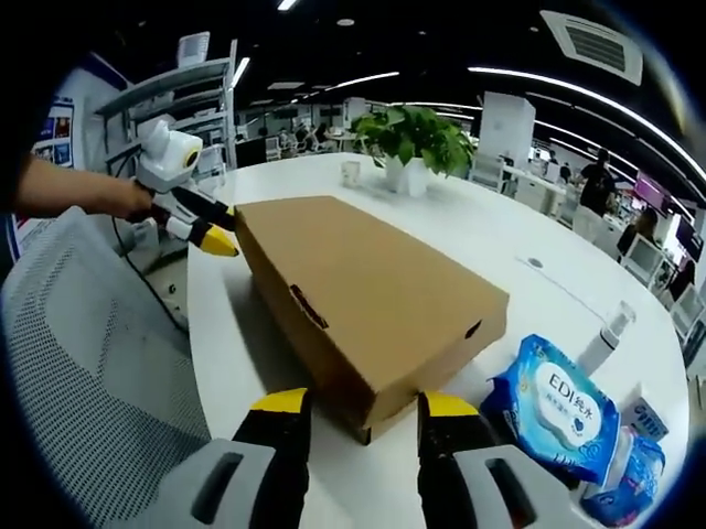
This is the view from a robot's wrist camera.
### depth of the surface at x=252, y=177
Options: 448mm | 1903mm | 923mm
923mm

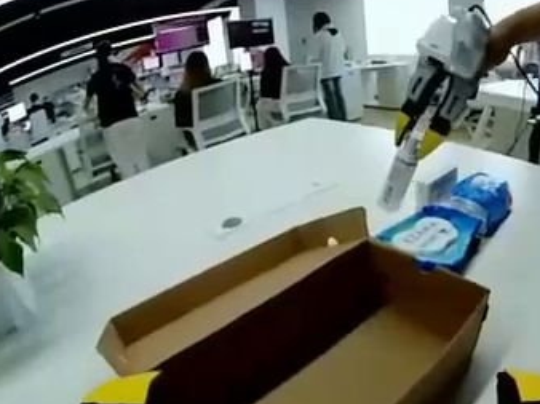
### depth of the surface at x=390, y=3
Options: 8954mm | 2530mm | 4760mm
4760mm

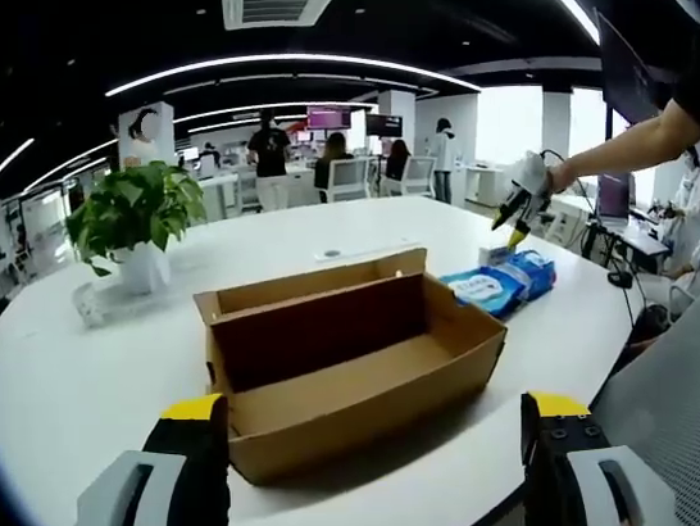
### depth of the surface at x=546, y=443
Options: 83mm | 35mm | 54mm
54mm

